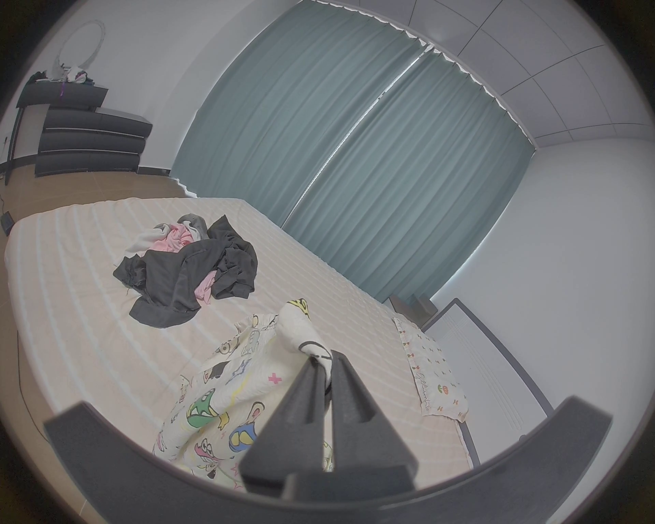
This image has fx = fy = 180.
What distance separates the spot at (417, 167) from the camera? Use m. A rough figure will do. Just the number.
1.3

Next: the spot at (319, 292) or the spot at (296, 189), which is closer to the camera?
spot at (319, 292)

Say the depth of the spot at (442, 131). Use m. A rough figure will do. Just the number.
1.2

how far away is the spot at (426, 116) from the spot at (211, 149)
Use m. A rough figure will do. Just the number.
2.2

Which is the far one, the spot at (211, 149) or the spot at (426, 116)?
spot at (211, 149)

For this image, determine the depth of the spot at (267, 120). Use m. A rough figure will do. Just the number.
1.4

